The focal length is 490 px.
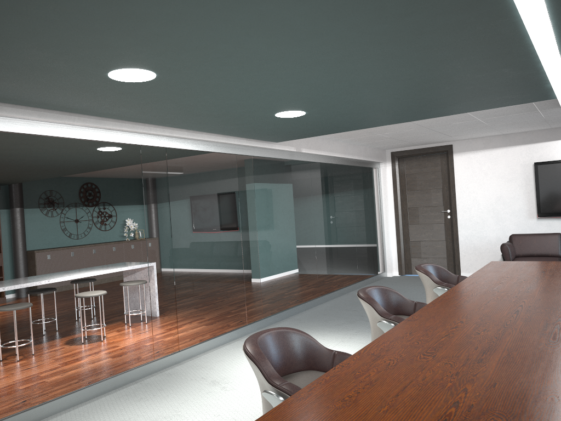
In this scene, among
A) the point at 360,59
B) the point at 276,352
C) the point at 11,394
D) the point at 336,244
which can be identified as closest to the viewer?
the point at 276,352

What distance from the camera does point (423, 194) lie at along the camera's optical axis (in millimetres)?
8174

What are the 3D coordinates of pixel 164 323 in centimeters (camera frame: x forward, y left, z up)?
(413, 99, -96)

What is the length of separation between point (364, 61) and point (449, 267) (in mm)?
6095

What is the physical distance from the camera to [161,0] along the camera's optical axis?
1719mm

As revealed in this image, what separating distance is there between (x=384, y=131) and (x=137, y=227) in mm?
6802

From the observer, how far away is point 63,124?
11.2 feet

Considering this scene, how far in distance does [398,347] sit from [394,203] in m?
6.73

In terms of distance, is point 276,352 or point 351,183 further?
point 351,183

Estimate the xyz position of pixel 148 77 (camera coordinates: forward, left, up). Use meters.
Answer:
(2.60, 0.71, 0.71)

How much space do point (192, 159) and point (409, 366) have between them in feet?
10.8

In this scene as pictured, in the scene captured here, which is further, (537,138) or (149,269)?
(537,138)

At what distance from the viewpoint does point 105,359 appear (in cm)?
448

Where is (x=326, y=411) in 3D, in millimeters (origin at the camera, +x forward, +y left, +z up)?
(1334, -126, -551)

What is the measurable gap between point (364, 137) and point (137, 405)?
182 inches

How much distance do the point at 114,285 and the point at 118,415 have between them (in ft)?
22.0

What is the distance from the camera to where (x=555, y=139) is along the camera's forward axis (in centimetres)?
704

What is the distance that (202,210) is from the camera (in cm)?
460

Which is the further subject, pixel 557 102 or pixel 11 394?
pixel 557 102

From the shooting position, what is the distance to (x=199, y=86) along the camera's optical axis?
2.89 meters

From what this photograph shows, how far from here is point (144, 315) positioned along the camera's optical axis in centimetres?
638

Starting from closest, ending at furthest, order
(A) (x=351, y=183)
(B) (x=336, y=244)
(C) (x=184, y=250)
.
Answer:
1. (C) (x=184, y=250)
2. (B) (x=336, y=244)
3. (A) (x=351, y=183)

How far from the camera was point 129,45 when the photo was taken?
2136 mm
